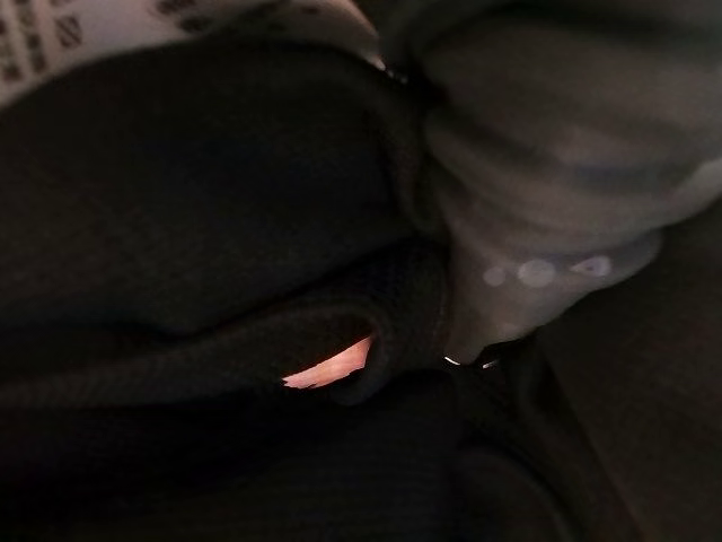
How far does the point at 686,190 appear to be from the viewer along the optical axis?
0.06 metres

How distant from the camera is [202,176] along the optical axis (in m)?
0.07

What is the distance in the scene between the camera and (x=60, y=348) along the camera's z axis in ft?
0.21

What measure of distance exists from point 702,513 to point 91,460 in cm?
12.8

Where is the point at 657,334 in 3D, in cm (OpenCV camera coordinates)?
(6.3, 1.0, 7.5)

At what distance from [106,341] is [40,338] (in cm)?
1.0

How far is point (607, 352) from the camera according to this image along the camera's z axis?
7.6 centimetres

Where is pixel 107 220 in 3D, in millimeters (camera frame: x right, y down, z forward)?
(-44, -12, 60)

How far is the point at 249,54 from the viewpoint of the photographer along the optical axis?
6.4 cm

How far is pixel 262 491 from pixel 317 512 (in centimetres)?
1.1

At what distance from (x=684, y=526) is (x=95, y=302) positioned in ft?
0.42

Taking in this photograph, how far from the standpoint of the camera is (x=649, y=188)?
0.198 feet

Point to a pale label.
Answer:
(100,28)

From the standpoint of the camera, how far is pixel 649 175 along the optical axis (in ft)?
0.19

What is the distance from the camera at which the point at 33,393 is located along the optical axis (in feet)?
0.21
